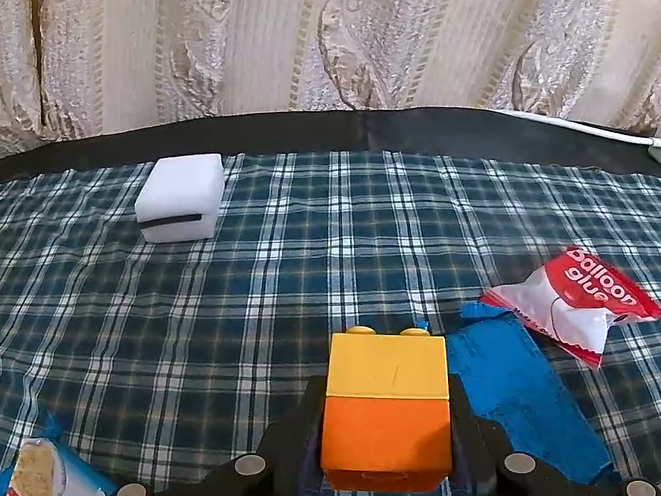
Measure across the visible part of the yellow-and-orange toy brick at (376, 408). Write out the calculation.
Real size ≈ 3.1 cm
Edge pixels: (325, 407), (448, 411)
Apparent size = √((448 − 325)² + (411 − 407)²) = 123 px
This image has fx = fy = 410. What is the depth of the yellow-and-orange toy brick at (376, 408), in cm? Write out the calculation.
Depth = focal length × real size ÷ apparent size = 410 × 3.1 ÷ 123 = 10.3 cm
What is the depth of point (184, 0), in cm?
21.4
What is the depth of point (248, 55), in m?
0.28
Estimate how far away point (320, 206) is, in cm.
24.1
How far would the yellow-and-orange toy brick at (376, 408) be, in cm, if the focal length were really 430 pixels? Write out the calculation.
Depth = focal length × real size ÷ apparent size = 430 × 3.1 ÷ 123 = 10.8 cm
